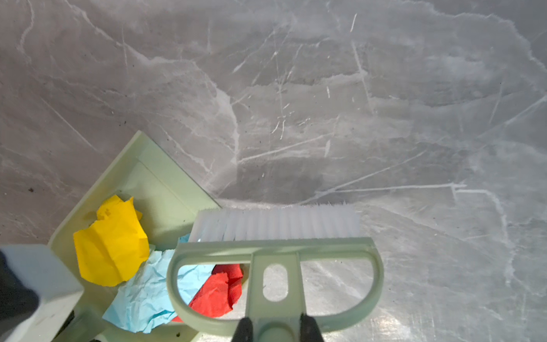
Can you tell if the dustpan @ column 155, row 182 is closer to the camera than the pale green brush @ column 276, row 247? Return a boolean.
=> False
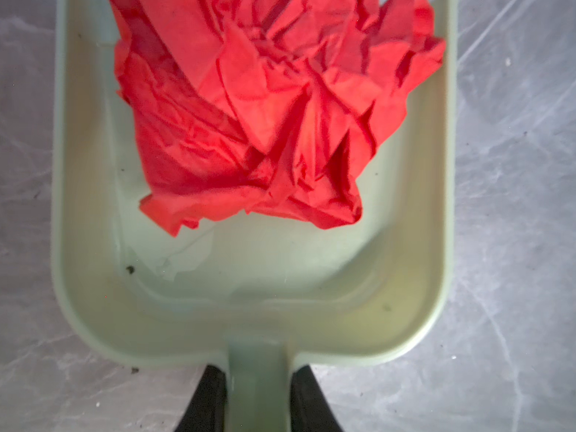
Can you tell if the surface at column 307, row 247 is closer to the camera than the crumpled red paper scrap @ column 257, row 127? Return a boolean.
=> False
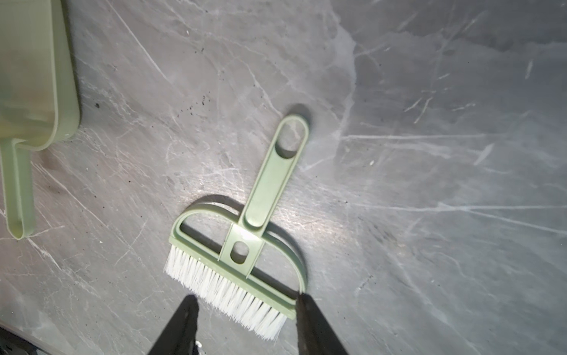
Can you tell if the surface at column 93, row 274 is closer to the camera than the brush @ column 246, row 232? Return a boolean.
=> False
